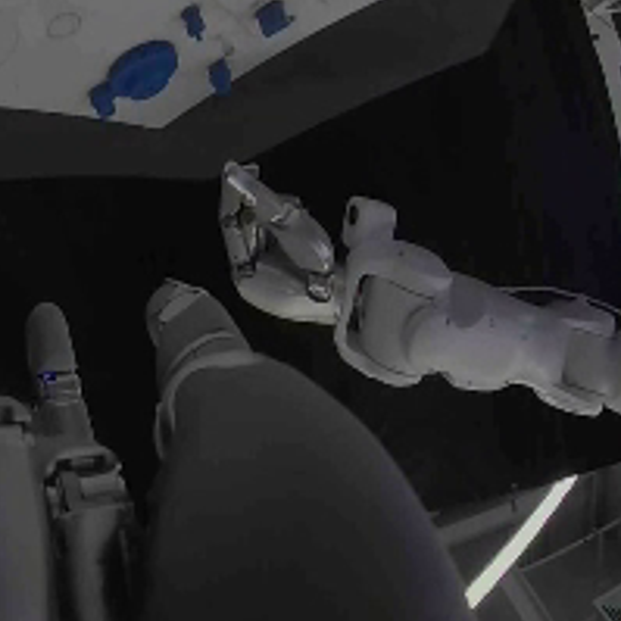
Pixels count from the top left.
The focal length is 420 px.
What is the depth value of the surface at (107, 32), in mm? roughly 257 millimeters
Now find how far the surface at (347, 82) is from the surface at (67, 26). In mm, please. roughly 496 millimeters
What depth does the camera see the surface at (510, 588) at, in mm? roughly 2349 millimeters
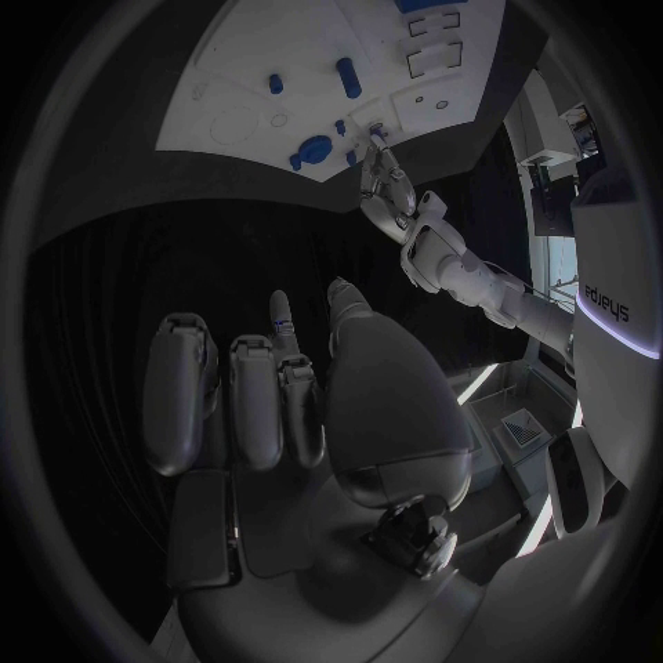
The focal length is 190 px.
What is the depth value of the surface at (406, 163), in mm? roughly 423 millimeters
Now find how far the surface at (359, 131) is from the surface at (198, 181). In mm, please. roughly 293 millimeters
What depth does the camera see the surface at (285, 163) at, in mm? roughly 297 millimeters
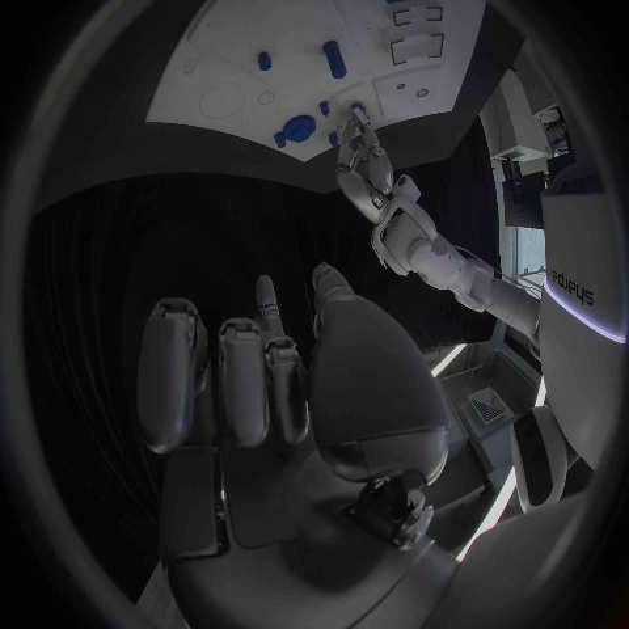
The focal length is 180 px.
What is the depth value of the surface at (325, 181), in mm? roughly 630 millimeters
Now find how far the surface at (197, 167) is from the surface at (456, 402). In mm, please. roughly 3188 millimeters
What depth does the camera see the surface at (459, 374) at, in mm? roughly 2252 millimeters
